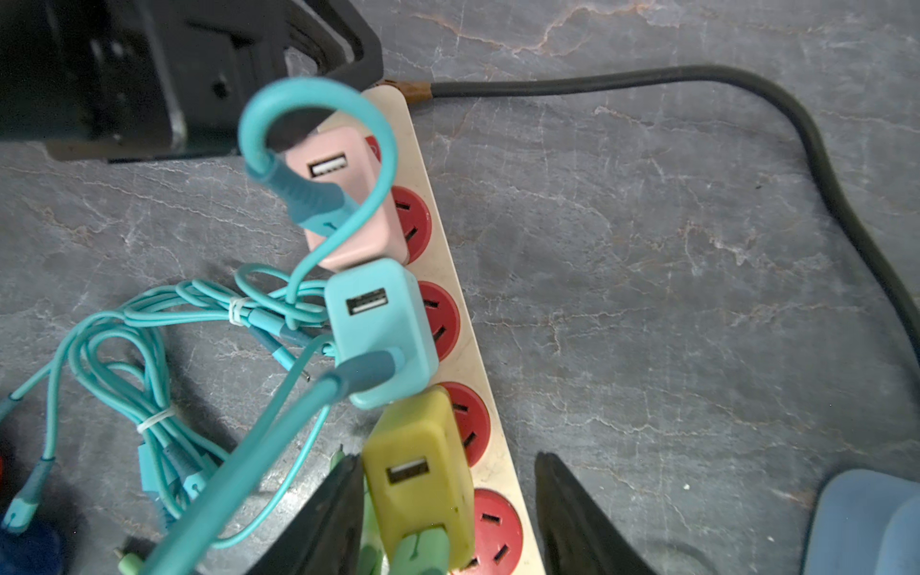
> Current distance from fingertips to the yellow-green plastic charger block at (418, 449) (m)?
0.015 m.
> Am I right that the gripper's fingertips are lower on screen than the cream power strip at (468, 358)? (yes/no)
Yes.
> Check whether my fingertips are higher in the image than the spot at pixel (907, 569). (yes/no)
Yes.
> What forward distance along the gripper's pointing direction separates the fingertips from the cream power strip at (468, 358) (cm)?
5.5 cm.
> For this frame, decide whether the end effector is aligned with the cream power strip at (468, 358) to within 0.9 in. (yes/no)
Yes.
